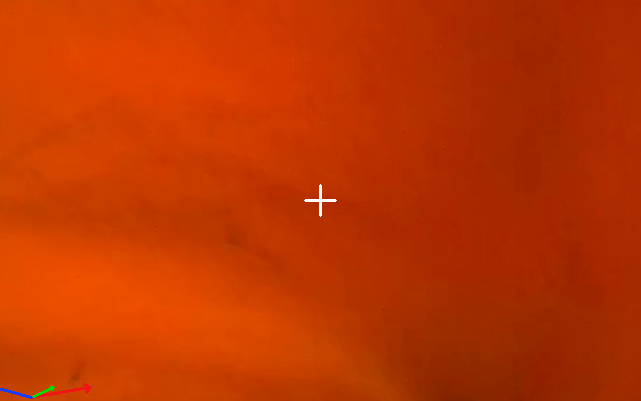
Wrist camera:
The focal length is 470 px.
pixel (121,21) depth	9.6 cm
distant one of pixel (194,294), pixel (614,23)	Pixel (194,294)
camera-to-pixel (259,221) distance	9.7 cm
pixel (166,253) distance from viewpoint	10.2 cm
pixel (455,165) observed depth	8.6 cm
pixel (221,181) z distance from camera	9.8 cm
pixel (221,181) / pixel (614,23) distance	7.7 cm
